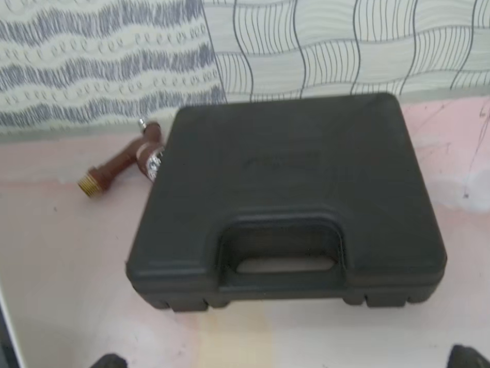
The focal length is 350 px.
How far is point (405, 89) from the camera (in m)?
0.463
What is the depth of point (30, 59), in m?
0.413
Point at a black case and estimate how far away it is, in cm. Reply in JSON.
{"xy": [287, 194], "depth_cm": 27.3}
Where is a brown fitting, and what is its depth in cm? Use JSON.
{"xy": [124, 161], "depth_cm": 38.1}
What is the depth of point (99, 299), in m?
0.301
